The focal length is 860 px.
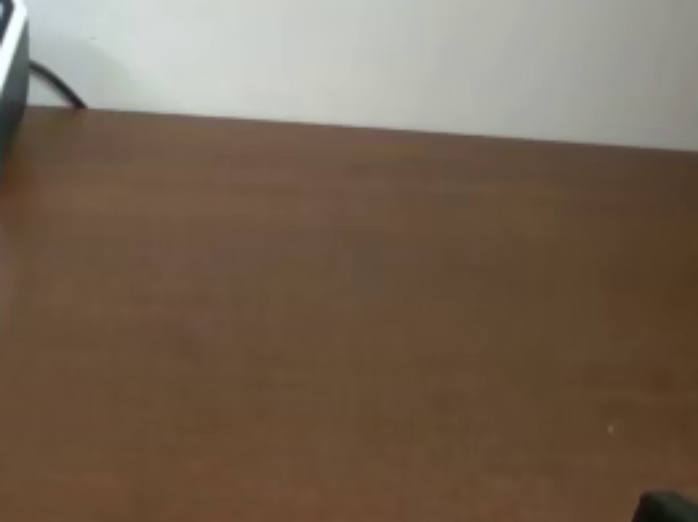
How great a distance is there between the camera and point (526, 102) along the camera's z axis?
0.65 meters

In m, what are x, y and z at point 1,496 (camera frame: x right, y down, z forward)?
(-0.125, 0.085, 0.298)

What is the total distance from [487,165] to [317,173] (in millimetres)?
122

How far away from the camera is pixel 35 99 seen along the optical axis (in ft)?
1.96

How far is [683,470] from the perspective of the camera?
0.38 meters

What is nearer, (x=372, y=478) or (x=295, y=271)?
(x=372, y=478)

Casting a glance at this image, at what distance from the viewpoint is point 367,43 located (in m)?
0.61

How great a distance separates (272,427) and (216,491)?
1.67 inches

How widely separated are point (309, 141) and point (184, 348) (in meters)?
0.25

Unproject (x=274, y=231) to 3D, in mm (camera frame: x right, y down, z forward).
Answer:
(-43, -17, 491)

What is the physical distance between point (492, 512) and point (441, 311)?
0.13 m

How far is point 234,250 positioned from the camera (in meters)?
0.47

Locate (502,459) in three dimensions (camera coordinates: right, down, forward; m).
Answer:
(0.059, 0.079, 0.361)

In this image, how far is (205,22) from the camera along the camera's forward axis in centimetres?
58.5

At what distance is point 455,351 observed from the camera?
42.0 cm

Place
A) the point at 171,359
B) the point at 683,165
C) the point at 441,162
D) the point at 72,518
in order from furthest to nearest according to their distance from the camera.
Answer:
the point at 683,165
the point at 441,162
the point at 171,359
the point at 72,518

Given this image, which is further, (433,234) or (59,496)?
(433,234)

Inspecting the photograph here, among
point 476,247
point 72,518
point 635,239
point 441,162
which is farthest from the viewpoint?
point 441,162

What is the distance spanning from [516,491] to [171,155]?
0.32 metres

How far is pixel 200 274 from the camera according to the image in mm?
442

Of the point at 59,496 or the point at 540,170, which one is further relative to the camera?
the point at 540,170

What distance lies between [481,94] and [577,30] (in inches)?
3.00

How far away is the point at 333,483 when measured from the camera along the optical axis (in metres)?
0.33
